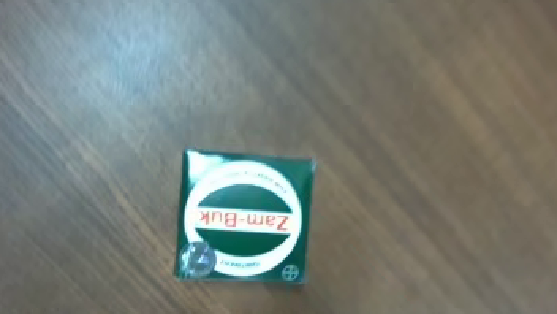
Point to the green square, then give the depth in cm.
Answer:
(246, 219), 25.1 cm

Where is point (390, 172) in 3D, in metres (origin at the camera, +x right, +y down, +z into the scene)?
(0.064, 0.009, 0.289)

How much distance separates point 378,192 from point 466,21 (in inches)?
4.39

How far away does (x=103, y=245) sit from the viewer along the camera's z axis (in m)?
0.27

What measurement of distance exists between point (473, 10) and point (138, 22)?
0.613 feet

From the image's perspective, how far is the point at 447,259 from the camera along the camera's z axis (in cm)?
29.4

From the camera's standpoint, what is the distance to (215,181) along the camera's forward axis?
251 mm

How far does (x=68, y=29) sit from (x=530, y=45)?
257mm

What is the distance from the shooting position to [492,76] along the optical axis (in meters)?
0.30

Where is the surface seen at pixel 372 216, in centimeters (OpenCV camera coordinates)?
(5.4, 3.4, 28.8)

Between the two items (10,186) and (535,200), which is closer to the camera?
(10,186)

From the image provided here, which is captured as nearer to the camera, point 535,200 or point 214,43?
point 214,43

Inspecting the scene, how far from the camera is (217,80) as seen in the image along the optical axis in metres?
0.28

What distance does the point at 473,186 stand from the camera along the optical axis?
0.30 metres

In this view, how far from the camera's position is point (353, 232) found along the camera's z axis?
28.7 cm

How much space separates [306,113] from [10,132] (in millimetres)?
149

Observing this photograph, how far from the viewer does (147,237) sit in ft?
0.89
